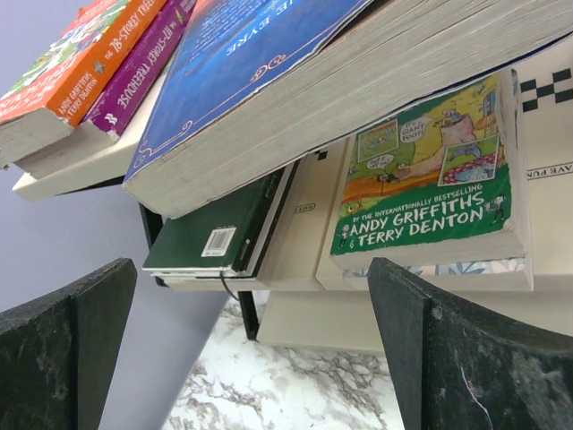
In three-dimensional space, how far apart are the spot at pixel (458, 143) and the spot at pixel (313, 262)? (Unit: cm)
16.3

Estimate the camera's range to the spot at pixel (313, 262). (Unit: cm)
37.5

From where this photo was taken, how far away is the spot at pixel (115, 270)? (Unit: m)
0.125

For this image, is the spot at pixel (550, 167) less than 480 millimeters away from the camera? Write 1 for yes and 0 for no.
1

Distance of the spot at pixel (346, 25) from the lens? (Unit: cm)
10.3

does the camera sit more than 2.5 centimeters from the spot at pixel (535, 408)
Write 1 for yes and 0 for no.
1

